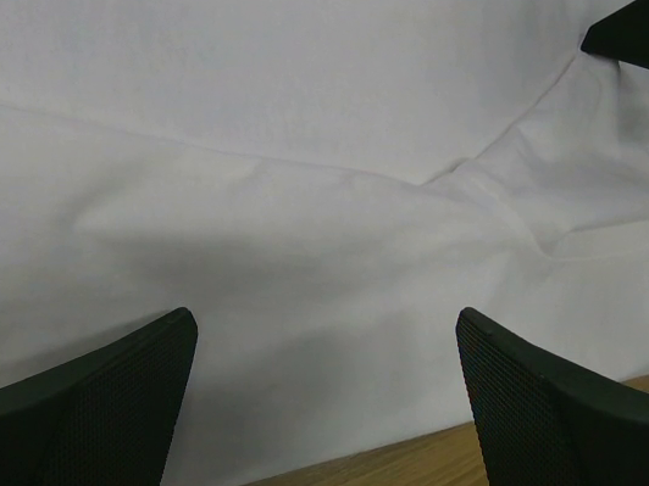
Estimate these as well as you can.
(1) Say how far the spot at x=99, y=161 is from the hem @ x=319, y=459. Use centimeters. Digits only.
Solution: 12.6
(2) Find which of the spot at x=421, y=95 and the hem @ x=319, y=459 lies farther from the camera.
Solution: spot at x=421, y=95
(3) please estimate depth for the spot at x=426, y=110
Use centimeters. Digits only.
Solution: 20.8
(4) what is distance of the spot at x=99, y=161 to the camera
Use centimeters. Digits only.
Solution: 14.5
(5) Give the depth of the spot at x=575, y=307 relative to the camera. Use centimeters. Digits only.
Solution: 24.6
